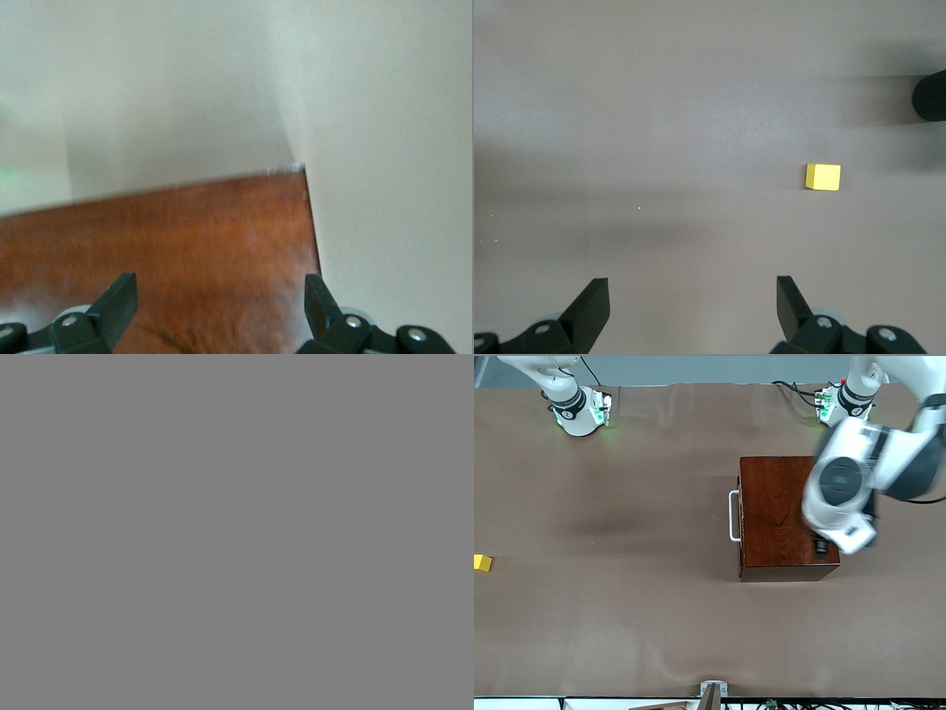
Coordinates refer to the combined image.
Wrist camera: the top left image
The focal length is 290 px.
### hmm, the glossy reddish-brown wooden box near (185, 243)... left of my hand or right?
left

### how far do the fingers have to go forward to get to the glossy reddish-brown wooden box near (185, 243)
about 0.091 m

